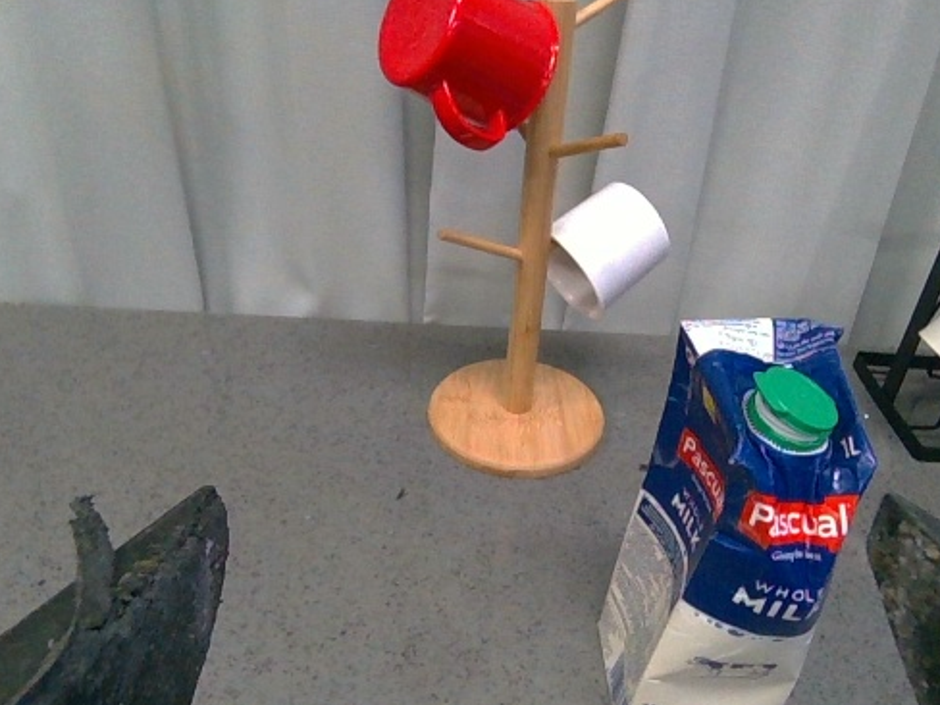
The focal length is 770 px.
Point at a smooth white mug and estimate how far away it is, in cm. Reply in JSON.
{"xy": [611, 247], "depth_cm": 49.4}
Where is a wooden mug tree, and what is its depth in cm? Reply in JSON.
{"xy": [521, 247], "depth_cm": 49.5}
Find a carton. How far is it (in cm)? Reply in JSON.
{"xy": [740, 540], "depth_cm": 28.1}
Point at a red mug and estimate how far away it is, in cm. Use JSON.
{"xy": [470, 47], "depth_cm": 37.4}
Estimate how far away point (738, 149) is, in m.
0.616
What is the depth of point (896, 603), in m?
0.093
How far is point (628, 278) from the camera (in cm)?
51.0
